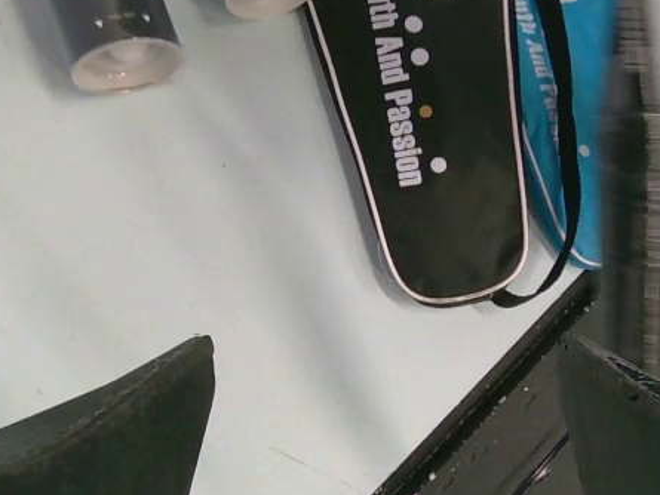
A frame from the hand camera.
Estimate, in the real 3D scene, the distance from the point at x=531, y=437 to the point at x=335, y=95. ~11.4 in
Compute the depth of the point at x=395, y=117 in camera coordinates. ~15.8 in
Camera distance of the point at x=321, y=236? ~16.1 in
